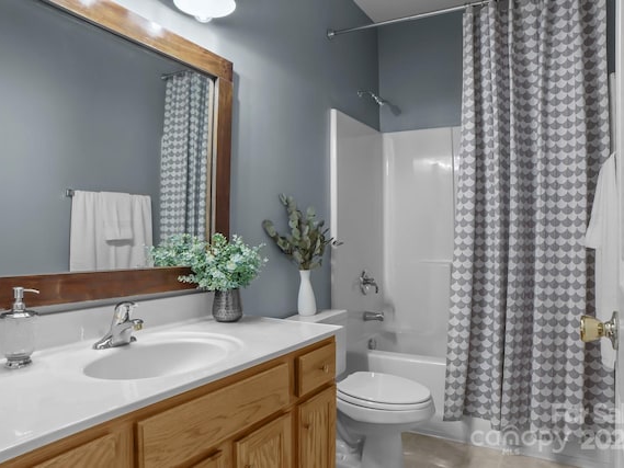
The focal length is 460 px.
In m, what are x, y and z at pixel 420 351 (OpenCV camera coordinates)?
(0.75, 0.81, 3.19)

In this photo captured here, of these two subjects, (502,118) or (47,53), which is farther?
(502,118)

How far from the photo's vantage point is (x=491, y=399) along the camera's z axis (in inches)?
94.8

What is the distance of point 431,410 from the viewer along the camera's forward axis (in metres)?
2.02

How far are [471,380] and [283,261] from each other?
48.5 inches

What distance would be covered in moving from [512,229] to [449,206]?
812 mm

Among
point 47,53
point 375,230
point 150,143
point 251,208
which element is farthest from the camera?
point 375,230

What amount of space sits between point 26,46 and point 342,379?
1.97 m

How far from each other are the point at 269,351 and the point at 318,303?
4.12 feet

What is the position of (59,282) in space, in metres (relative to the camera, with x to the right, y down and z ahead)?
(-0.70, 0.13, 1.28)

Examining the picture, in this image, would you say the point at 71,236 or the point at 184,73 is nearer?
the point at 71,236

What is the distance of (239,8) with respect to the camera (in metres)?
1.98

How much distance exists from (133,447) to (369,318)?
220cm

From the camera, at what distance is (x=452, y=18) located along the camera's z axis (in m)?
3.15

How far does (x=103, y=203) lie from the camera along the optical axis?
4.64ft

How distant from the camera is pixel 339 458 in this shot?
233 cm

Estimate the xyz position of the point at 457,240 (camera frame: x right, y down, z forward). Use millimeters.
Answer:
(787, 36, 2476)

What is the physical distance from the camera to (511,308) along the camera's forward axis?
7.74 feet

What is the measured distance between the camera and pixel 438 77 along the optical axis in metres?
3.21

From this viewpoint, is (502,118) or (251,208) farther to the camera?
(502,118)

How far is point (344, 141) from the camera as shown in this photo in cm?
277

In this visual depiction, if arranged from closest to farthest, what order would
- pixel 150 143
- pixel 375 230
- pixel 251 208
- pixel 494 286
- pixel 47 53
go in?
pixel 47 53 < pixel 150 143 < pixel 251 208 < pixel 494 286 < pixel 375 230

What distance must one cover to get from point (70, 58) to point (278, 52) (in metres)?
1.10
